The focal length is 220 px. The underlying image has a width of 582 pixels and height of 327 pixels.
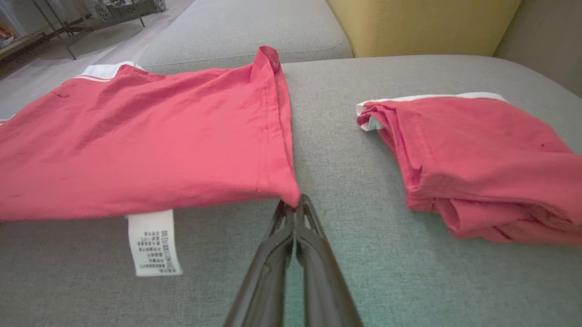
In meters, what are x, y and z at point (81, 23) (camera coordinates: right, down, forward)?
(-2.062, -1.371, 2.091)

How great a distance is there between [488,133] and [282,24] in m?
0.564

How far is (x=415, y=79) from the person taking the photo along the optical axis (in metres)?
0.309

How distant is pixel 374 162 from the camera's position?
207 mm

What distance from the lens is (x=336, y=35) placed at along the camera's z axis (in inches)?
22.20

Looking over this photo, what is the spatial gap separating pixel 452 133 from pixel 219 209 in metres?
0.185

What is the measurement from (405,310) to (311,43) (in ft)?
1.804

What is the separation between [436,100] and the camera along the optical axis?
8.36 inches

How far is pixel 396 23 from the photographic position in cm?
45.2

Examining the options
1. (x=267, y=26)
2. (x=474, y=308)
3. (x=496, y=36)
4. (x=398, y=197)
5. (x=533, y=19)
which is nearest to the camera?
(x=474, y=308)

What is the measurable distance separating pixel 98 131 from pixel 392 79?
0.359m

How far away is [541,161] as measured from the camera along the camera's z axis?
142 millimetres

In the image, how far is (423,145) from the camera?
5.77 inches

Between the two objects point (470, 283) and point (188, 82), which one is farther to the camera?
point (188, 82)

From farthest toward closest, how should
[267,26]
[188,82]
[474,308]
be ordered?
[267,26] → [188,82] → [474,308]

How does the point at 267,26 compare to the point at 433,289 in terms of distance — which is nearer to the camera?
the point at 433,289

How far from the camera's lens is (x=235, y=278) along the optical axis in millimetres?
155

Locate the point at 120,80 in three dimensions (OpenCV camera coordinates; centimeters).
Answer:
(-23.7, -11.5, 30.6)

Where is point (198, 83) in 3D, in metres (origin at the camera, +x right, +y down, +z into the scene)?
(-0.121, -0.104, 0.293)

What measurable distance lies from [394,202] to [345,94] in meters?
0.159

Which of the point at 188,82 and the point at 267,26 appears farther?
the point at 267,26

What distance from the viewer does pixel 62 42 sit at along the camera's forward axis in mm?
1933

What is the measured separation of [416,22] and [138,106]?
51.5 cm
